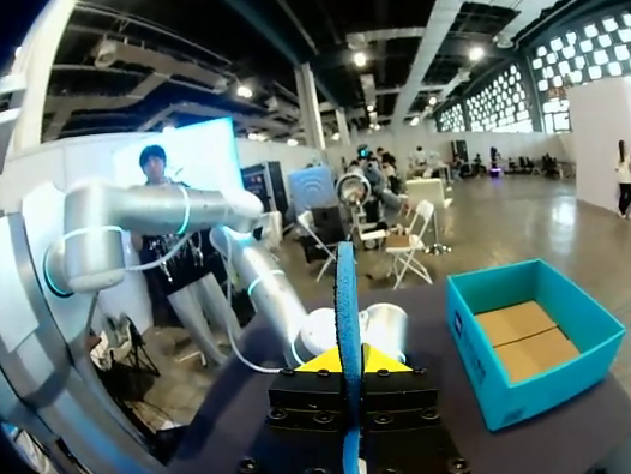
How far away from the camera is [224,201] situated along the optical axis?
571 millimetres

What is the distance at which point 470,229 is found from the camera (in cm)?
330.6

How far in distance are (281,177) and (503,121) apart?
21.410 feet

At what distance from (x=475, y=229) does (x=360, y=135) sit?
498.1cm

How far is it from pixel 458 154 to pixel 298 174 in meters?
5.696

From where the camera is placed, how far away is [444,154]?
6564mm

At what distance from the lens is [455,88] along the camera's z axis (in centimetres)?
611.4

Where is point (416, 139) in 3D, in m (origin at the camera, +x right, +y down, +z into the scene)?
(2.911, -2.954, 6.705)

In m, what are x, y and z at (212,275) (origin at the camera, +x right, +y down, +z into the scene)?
(-0.703, 0.247, 1.606)

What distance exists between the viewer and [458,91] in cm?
612.0

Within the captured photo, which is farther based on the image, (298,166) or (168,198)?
(298,166)

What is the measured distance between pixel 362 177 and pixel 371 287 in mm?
1498

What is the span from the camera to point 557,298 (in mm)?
396

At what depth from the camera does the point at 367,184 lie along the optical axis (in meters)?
3.279

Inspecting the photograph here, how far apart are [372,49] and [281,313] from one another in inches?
276.73

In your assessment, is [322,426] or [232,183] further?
[232,183]

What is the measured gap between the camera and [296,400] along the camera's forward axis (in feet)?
0.240

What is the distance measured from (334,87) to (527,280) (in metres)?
7.728

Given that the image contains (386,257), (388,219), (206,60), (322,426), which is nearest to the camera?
(322,426)

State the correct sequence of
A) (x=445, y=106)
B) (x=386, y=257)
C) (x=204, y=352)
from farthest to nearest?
(x=445, y=106) → (x=386, y=257) → (x=204, y=352)

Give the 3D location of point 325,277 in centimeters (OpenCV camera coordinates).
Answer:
(12.0, 49.5, 304.8)

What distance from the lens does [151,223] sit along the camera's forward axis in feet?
1.348
